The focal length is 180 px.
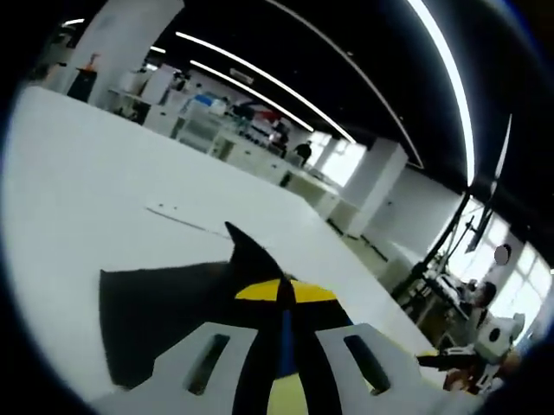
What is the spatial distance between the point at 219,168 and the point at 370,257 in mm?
3880

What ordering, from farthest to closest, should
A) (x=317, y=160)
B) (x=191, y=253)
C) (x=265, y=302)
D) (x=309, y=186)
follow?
(x=317, y=160), (x=309, y=186), (x=191, y=253), (x=265, y=302)

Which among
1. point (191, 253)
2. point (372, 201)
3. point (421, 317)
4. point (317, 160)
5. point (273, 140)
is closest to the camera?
point (191, 253)

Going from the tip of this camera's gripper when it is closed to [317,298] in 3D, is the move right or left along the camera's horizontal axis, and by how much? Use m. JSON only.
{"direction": "right", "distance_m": 0.019}

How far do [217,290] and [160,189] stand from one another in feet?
0.92

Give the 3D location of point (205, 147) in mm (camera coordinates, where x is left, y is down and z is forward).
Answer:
(933, -655, 1955)

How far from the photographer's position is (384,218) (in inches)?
179.39

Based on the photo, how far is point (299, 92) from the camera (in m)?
4.57

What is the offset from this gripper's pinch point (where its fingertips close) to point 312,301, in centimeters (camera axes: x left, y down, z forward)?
(-1.6, 0.0, -4.1)

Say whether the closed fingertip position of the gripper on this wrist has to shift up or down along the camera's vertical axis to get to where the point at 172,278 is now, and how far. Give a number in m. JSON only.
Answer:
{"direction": "down", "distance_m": 0.052}

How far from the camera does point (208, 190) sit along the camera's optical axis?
0.50 meters

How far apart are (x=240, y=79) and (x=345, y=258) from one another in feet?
22.19

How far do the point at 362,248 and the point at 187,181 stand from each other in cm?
420.0

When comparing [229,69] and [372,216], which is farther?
[229,69]

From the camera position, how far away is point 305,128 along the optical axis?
18.881 ft

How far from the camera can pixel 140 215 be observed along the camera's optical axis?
0.827 feet

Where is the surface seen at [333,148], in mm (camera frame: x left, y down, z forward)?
(-1623, -1822, 5786)

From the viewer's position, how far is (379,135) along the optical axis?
4282 millimetres

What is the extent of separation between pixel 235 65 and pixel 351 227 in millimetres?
6076

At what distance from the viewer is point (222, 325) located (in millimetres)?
61

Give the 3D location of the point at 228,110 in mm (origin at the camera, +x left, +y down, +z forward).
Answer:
(1942, -3176, 5510)

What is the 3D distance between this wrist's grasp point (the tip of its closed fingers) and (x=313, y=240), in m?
0.51

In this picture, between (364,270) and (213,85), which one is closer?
(364,270)

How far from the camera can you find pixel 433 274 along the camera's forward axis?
0.50 metres

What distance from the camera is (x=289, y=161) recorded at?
4.03m

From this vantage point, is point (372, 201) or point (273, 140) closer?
point (372, 201)

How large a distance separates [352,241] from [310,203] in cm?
172.1
